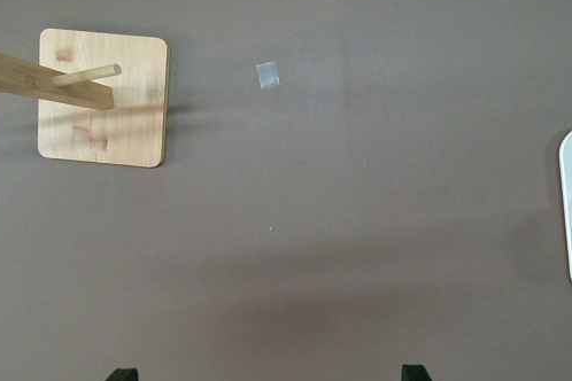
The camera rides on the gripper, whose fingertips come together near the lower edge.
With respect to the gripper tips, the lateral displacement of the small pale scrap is 3.1 cm left.
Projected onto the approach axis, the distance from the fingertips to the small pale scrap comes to 40.4 cm.
